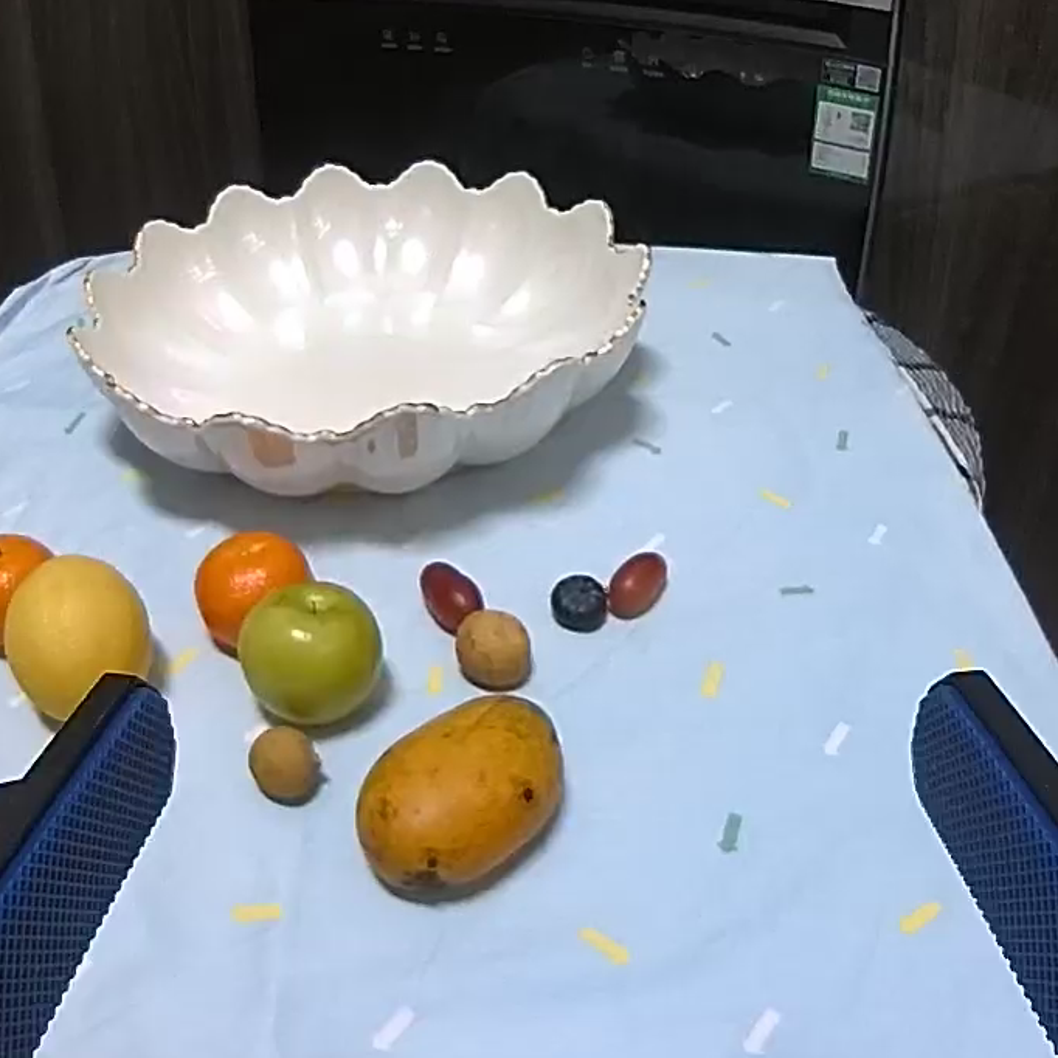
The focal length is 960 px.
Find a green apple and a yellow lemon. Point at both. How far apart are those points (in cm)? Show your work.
Green apple: at (307, 652), depth ≈ 28.8 cm
Yellow lemon: at (75, 624), depth ≈ 28.0 cm
Gap in the image plane ≈ 7.9 cm
Depth gap = 28.8 - 28.0 = 0.8 cm
Distance = √(gap in the image plane² + depth gap²) = √(7.9² + 0.8²) = 7.9 cm
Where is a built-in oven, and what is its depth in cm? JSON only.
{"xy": [686, 70], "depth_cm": 65.9}
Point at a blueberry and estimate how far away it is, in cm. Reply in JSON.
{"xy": [574, 602], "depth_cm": 34.6}
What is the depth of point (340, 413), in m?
0.461
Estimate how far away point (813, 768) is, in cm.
28.6
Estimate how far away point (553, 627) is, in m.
0.347
